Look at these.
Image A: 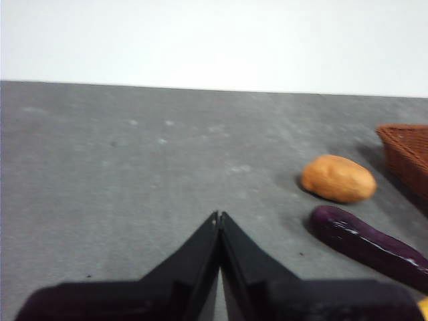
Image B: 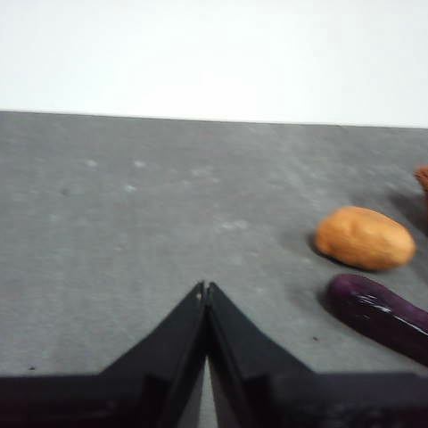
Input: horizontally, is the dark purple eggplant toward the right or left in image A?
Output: right
